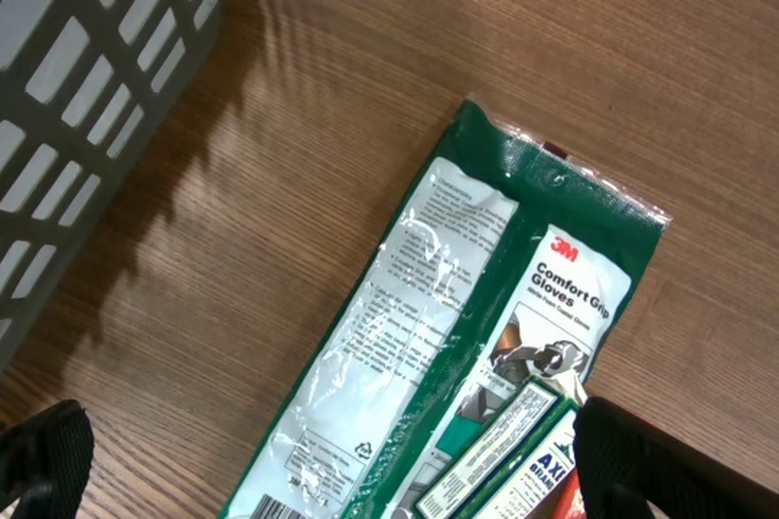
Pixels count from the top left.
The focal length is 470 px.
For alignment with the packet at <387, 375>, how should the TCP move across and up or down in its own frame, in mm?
26 millimeters right / 82 millimeters down

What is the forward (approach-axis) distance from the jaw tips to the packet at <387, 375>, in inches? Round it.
4 inches

